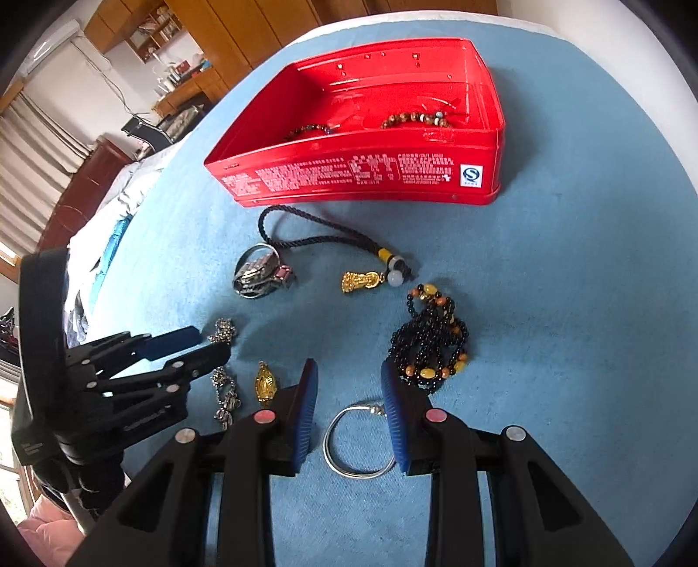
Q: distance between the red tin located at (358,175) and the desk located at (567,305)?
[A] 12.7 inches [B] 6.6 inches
B
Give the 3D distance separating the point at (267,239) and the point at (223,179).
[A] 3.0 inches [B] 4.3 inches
A
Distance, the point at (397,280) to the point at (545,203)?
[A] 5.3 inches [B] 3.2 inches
A
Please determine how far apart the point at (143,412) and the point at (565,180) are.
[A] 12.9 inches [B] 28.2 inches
A
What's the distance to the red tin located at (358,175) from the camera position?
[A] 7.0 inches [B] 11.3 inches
A
